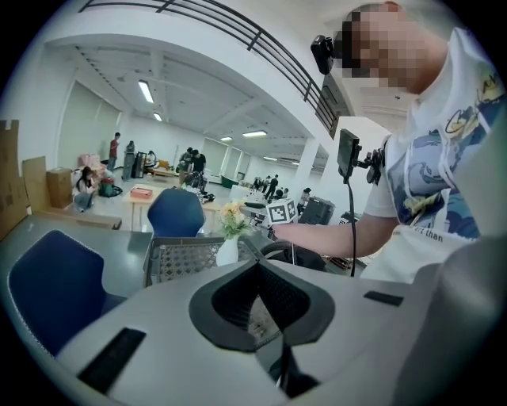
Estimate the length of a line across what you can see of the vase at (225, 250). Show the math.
Real size ≈ 9.0 cm
Opposite edges: (218, 250), (238, 250)
Size in pixels = 238 - 218 = 20 px
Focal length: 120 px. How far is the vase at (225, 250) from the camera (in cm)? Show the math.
Distance from the camera = focal length · real size / size in pixels = 120 · 9.0 / 20 = 54.0 cm
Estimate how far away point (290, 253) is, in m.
0.931
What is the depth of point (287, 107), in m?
1.706
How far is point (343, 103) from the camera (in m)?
3.781
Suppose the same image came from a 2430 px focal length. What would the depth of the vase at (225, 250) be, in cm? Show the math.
Distance from the camera = focal length · real size / size in pixels = 2430 · 9.0 / 20 = 1093.5 cm
